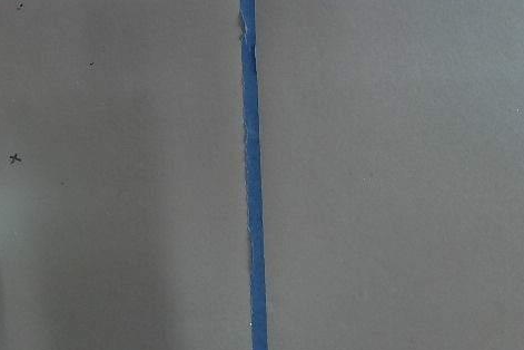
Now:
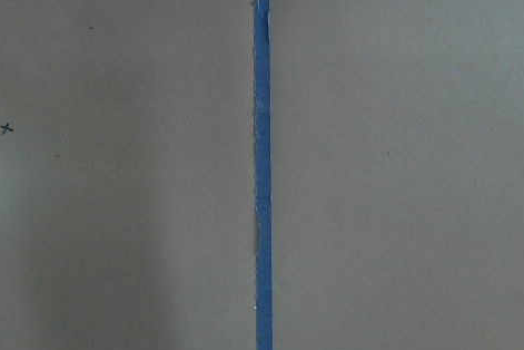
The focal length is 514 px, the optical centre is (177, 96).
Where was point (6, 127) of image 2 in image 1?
[14, 157]
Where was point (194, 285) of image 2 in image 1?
[192, 304]
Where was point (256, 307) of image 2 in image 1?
[251, 323]
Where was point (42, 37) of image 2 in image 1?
[47, 73]
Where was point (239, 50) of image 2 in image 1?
[229, 81]
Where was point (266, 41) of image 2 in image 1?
[254, 73]
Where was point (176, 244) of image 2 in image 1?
[174, 265]
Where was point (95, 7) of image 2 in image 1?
[95, 44]
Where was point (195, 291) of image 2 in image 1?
[193, 309]
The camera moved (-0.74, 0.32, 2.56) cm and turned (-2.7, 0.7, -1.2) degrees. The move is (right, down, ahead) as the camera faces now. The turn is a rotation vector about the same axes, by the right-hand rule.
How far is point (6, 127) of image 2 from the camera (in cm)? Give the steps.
Same point in image 1: (14, 157)
Lens distortion: small
Corrected for the turn = (14, 157) rotated by (2.7, -0.7, 1.2) degrees = (7, 129)
Parallax in y = 129 - 127 = 2 px, too small to triangulate
Estimated depth: about 33.4 cm
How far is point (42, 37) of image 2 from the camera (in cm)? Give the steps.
Same point in image 1: (47, 73)
Lens distortion: small
Corrected for the turn = (47, 73) rotated by (2.7, -0.7, 1.2) degrees = (41, 46)
Parallax in y = 46 - 37 = 9 px, too small to triangulate
Estimated depth: about 33.1 cm
